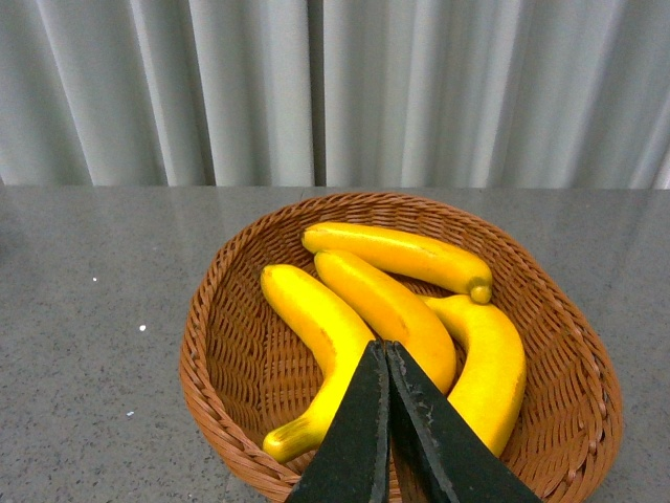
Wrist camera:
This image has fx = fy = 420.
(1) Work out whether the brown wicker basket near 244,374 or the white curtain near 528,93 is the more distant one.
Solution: the white curtain
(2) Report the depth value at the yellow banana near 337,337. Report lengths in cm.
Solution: roughly 27 cm
